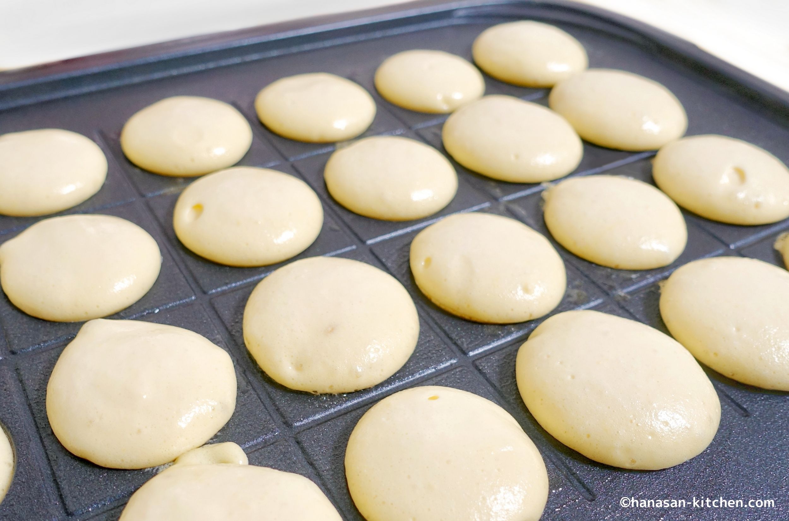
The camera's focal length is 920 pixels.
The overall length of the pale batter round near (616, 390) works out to 4.8 cm.
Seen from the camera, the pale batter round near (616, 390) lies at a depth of 20.6 cm.
